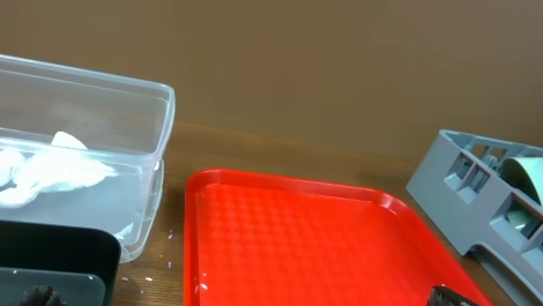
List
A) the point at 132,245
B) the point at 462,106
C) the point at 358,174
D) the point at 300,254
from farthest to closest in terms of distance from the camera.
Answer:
the point at 462,106, the point at 358,174, the point at 300,254, the point at 132,245

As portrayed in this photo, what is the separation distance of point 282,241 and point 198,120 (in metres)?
0.292

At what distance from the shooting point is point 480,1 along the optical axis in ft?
1.915

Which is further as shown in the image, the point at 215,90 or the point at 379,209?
the point at 215,90

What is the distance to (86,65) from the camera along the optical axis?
0.545 metres

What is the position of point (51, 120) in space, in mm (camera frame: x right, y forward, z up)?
(-254, 416, 37)

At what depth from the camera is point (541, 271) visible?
372 millimetres

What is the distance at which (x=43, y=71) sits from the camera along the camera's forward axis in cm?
39.2

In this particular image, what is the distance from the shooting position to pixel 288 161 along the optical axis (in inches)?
22.45

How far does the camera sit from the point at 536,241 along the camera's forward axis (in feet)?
1.280

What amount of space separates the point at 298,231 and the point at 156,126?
0.206 m

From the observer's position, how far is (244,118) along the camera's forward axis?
0.618 meters

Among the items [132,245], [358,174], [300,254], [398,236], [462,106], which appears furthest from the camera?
[462,106]

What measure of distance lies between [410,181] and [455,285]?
0.682 feet

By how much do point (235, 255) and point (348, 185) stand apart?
0.222 metres

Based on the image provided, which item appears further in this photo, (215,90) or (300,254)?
(215,90)

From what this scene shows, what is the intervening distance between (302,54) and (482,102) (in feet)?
1.073

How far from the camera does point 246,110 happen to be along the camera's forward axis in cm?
61.1

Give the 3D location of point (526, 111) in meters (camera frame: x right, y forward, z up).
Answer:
(0.441, 0.684, 0.071)

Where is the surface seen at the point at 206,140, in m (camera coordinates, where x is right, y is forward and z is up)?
(-0.099, 0.561, 0.019)

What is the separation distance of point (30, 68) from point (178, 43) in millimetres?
213

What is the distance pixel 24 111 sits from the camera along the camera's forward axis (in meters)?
0.406

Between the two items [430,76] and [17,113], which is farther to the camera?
[430,76]
